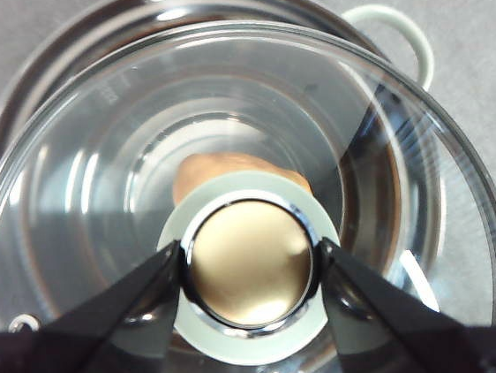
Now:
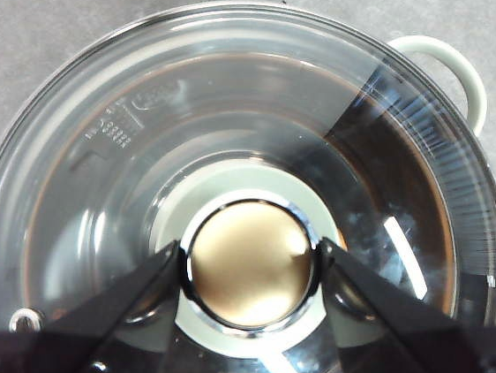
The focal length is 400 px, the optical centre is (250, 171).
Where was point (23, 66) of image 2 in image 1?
[12, 32]
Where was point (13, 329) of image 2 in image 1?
on the gripper
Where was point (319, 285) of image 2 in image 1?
moved
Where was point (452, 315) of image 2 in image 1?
on the gripper
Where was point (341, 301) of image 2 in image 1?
moved
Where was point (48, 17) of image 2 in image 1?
out of view
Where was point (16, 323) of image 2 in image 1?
on the gripper
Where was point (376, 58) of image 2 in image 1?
moved
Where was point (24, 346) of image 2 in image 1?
on the gripper
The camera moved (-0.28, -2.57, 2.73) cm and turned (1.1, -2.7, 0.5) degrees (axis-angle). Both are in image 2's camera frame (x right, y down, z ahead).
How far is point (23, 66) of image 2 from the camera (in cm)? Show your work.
Match in image 1: (12, 32)
Lens distortion: small
Corrected for the turn = (12, 32) rotated by (-1.1, 2.7, -0.5) degrees = (37, 46)
Shift in y = 46 - 66 = -20 px
Pixels from centre = 46 - 171 = -125 px
Depth = (focal length · move down - pixels from centre · move ahead) / shift = (400 · (-2.57) - (-125) · 2.73) / (-20) = (-1028 - (-341.25)) / (-20) = -686.75 / (-20) = 34.3 cm
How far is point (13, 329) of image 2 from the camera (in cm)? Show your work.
Match in image 1: it moves with the camera, so can't triangulate
Depth by eye ≈ 7.9 cm
